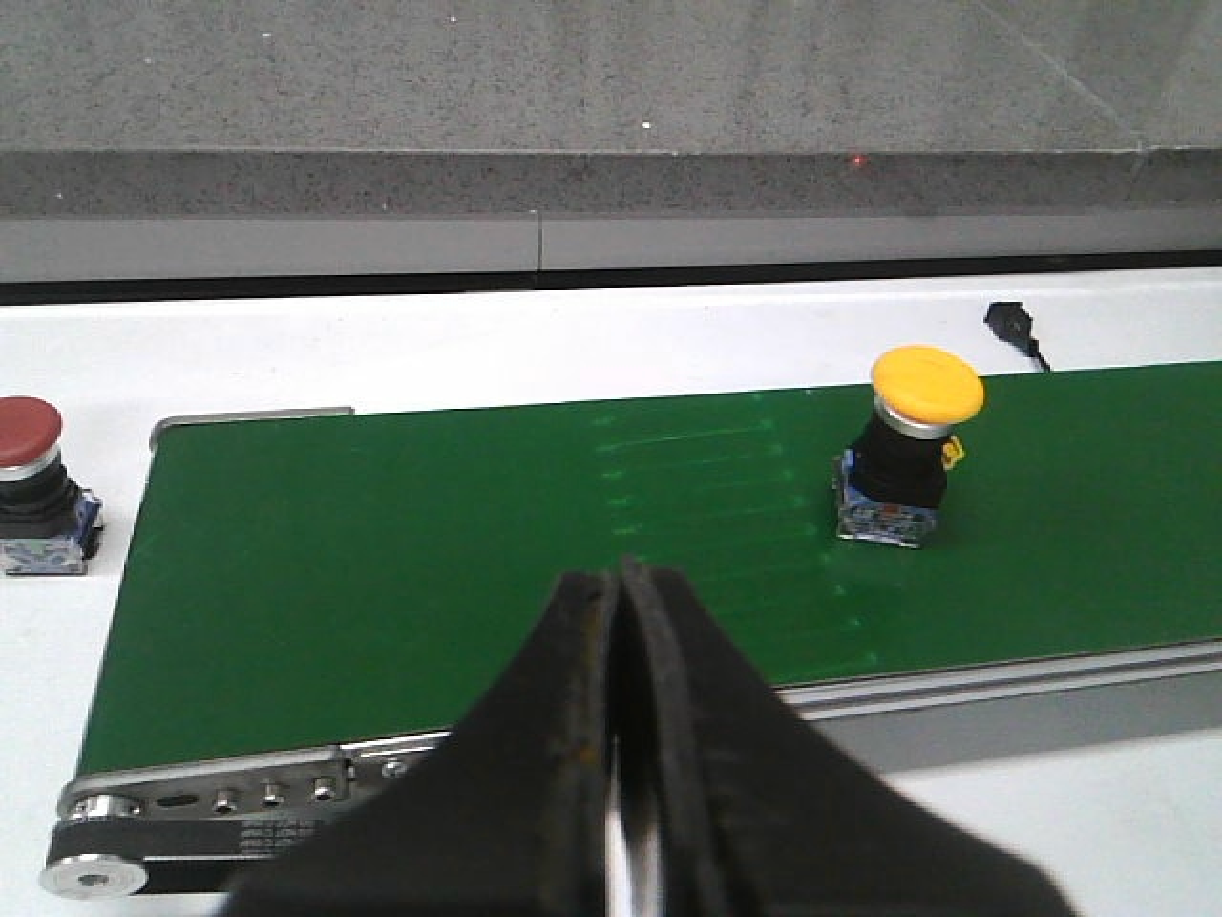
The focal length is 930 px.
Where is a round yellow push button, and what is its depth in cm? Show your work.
Pixel: (923, 383)
Endpoints: (873, 384), (982, 384)
Size in pixels = 982 - 873 = 109 px
Real size ≈ 3.8 cm
Distance = focal length × real size / size in pixels = 930 × 3.8 / 109 = 32.4 cm
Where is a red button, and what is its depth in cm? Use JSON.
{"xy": [31, 425], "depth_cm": 37.3}
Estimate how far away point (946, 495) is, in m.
0.39
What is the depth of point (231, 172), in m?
0.50
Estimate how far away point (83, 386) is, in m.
0.49
